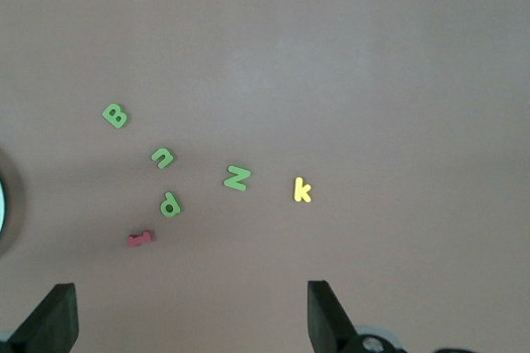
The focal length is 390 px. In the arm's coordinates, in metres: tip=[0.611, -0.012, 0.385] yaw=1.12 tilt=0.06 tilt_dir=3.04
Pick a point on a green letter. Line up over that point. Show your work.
Green letter: pixel (240, 173)
Spot straight below the gripper: (213, 170)
Gap right in the image ≈ 0.036 m
Gap up in the image ≈ -0.004 m
Image right, in the arm's axes = (cos(yaw), sin(yaw)) = (cos(1.12), sin(1.12)) = (0.436, 0.900)
Image up, in the arm's axes = (-sin(yaw), cos(yaw)) = (-0.900, 0.436)
Move = gap right × image right + gap up × image up = 0.036 × (0.436, 0.900) + (-0.004) × (-0.900, 0.436) = (0.019, 0.031) m
Goal = tip + move = (0.611, -0.012) + (0.019, 0.031) = (0.630, 0.019) m
Distance to move = √(0.019² + 0.031²) = 0.036 m
Lined up before moving (within 0.02 m)? 0.036 ≥ 0.02, so no
